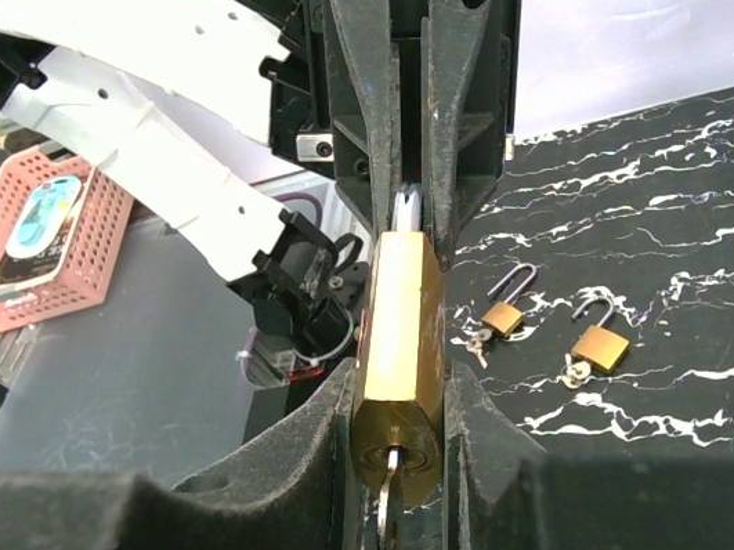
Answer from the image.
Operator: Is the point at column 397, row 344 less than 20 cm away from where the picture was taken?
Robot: yep
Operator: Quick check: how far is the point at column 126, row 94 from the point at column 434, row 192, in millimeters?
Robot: about 359 mm
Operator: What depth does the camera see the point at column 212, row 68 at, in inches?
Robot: about 13.3 in
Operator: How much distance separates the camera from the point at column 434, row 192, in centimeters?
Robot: about 15.2 cm
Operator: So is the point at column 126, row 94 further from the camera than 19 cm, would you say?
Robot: yep
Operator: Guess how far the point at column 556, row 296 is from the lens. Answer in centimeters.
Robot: about 53.1 cm
